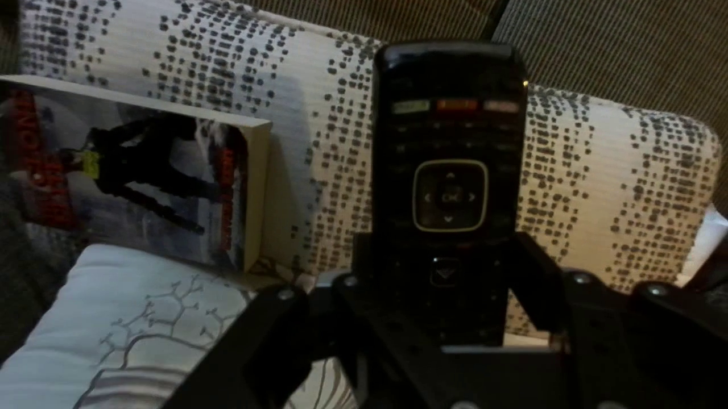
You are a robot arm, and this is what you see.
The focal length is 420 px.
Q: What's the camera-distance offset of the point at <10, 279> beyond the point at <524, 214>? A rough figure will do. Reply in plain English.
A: by 8 centimeters
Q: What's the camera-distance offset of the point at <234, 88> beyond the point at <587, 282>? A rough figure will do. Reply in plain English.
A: by 17 centimeters
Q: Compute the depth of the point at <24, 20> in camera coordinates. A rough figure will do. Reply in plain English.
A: Close to 30 centimeters.
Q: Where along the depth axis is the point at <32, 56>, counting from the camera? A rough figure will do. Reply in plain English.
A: 30 centimeters, roughly.
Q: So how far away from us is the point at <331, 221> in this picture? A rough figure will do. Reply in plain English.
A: 31 centimeters from the camera.
